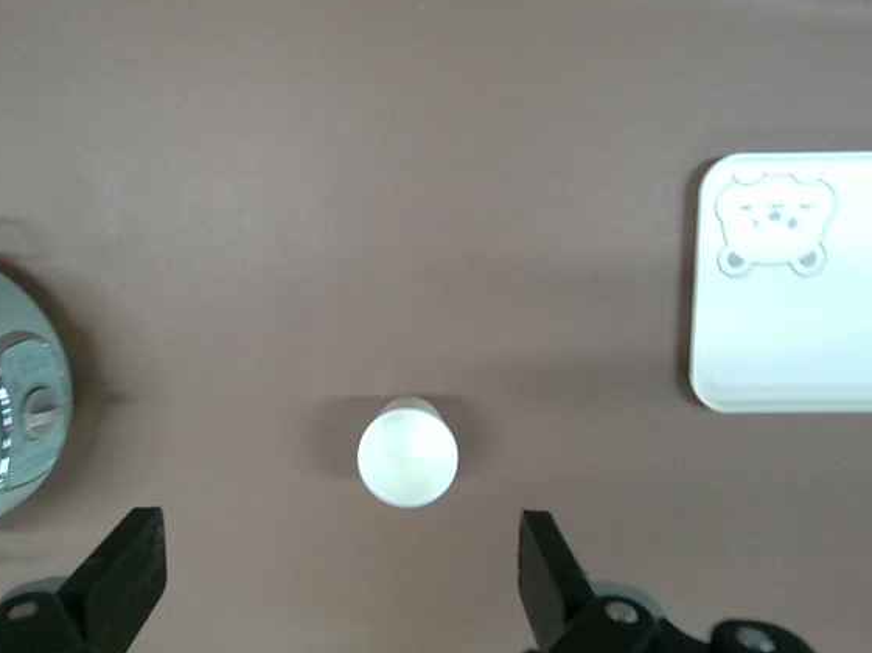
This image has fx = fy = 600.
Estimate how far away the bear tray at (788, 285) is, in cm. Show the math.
True span ≈ 22.5 cm
Edges: (780, 153), (780, 412)
Span in pixels = 412 - 153 = 259 px
Distance from the camera = focal length · true span / span in pixels = 600 · 22.5 / 259 = 52.1 cm
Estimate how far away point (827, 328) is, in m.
0.523
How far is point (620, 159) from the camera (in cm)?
51.4
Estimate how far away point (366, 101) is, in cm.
51.4
